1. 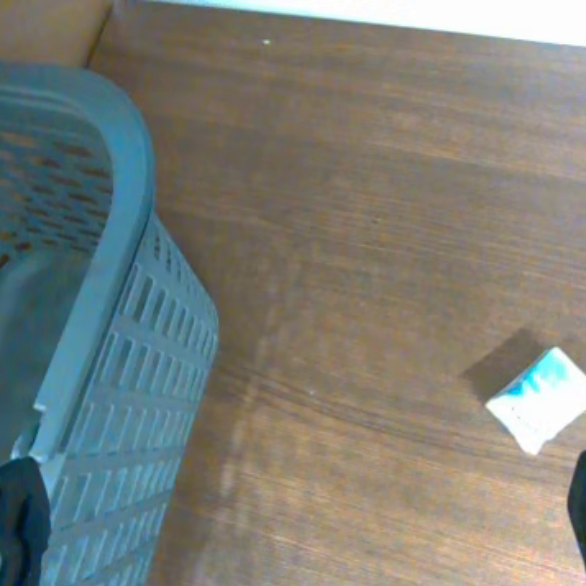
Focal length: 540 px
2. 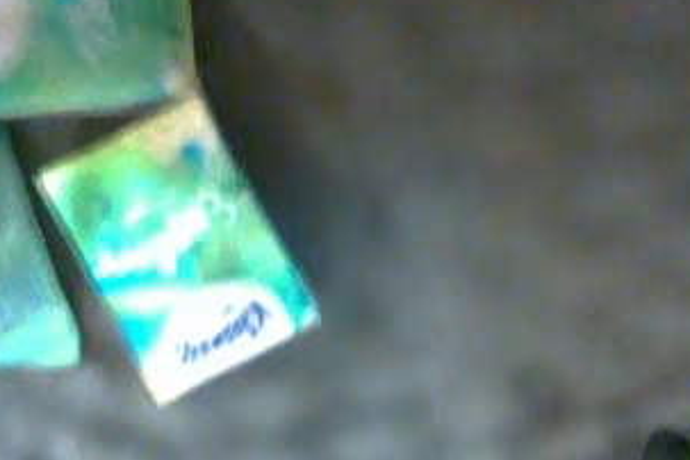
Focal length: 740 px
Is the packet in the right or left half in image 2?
left
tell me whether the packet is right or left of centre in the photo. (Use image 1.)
right
